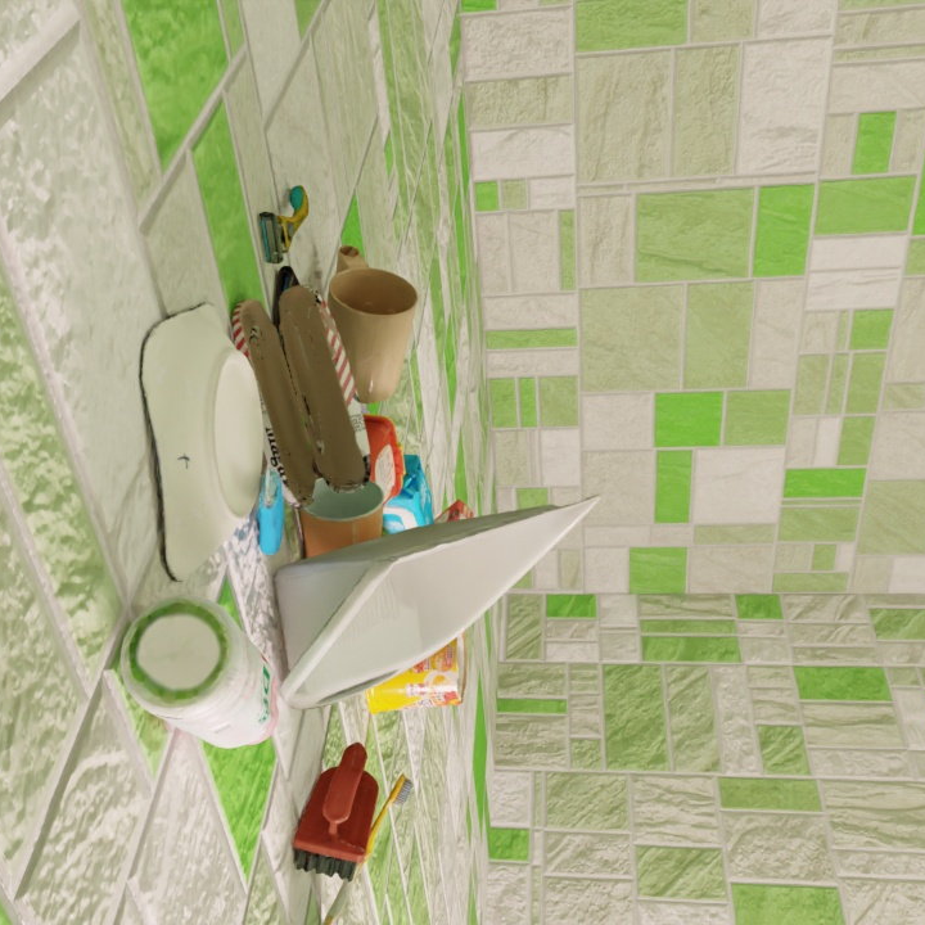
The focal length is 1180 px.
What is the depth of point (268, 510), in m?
0.836
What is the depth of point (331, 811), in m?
1.039
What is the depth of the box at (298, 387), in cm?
88.4
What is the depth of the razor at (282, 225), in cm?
100.0
